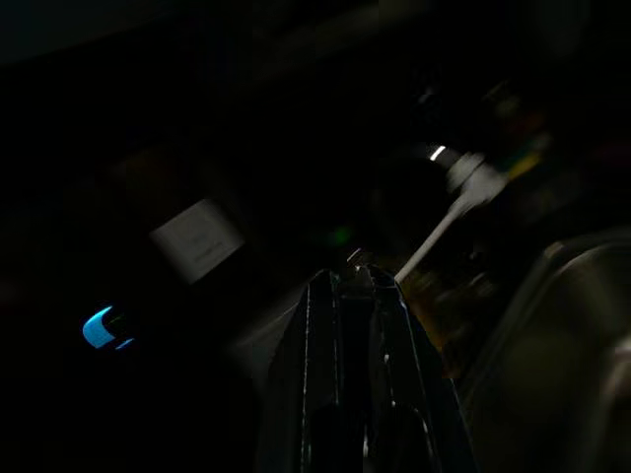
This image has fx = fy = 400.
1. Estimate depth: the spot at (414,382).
about 7.0 centimeters
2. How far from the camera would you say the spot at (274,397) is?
about 7.1 centimeters
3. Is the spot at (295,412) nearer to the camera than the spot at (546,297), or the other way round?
the spot at (295,412)
